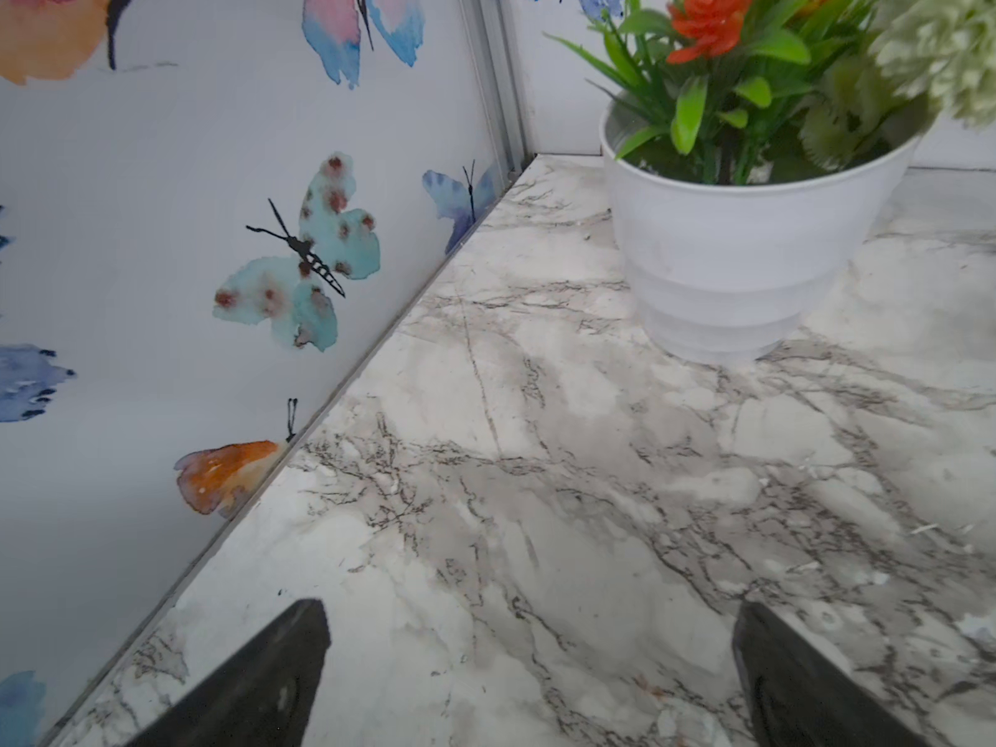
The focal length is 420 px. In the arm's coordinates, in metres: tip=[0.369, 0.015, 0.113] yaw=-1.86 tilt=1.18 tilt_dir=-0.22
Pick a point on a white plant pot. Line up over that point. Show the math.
White plant pot: pixel (740, 258)
Going straight down, the gripper lands at: (562, 682)
Offset right in the image ≈ 0.090 m
Offset up in the image ≈ 0.123 m
Image right, in the arm's axes = (cos(yaw), sin(yaw)) = (cos(-1.86), sin(-1.86)) = (-0.285, -0.958)
Image up, in the arm's axes = (-sin(yaw), cos(yaw)) = (0.958, -0.285)
Move = offset right × image right + offset up × image up = 0.090 × (-0.285, -0.958) + 0.123 × (0.958, -0.285) = (0.092, -0.121) m
Goal = tip + move = (0.369, 0.015) + (0.092, -0.121) = (0.461, -0.106) m
Length of the move = √(0.092² + (-0.121)²) = 0.152 m
Lined up before the move (within 0.02 m)? 0.152 ≥ 0.02, so no
